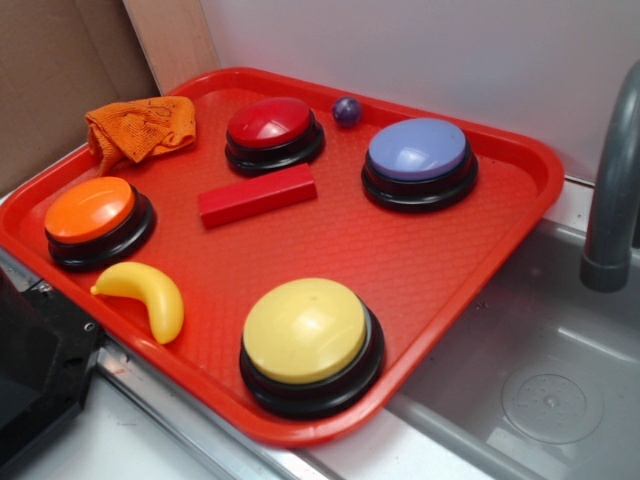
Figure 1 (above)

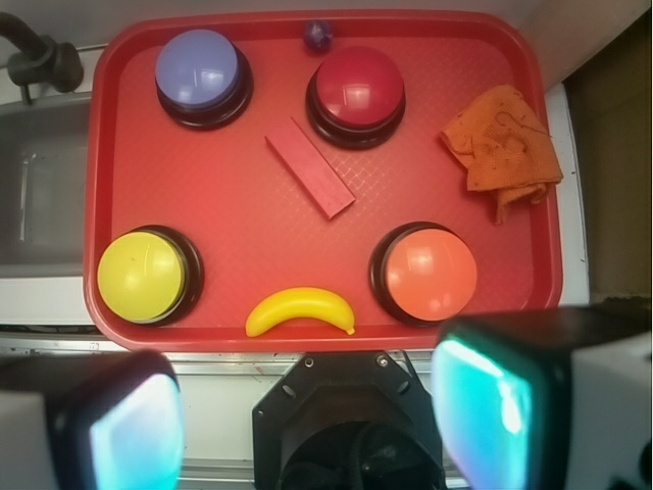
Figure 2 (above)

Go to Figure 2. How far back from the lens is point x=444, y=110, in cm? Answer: 32.3 centimeters.
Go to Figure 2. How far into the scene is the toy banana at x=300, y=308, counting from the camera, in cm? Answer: 28.5 centimeters.
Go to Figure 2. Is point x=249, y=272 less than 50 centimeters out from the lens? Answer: Yep.
